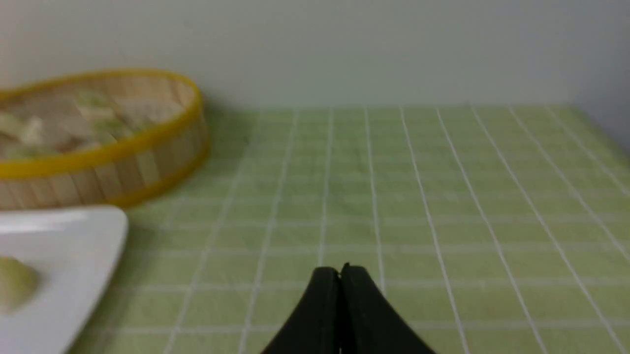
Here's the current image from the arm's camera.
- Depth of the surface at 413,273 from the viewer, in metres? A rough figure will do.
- 0.34 m
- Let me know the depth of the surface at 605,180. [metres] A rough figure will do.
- 0.44 m
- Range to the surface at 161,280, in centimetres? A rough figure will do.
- 34 cm
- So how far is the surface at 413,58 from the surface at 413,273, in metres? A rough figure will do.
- 0.33 m
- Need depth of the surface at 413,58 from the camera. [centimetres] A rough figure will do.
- 57 cm
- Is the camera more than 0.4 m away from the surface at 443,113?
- yes
